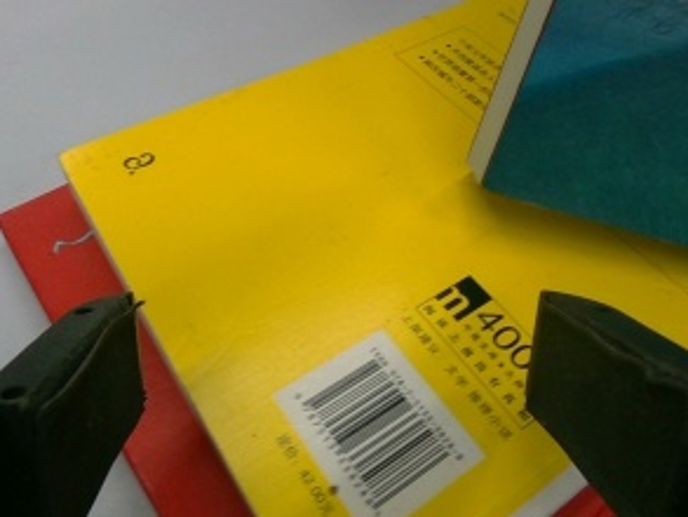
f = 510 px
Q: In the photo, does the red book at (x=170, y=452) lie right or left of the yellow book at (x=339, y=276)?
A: Left
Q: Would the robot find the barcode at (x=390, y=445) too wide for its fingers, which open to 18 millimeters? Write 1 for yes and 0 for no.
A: 1
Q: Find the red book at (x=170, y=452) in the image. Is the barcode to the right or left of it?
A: Right
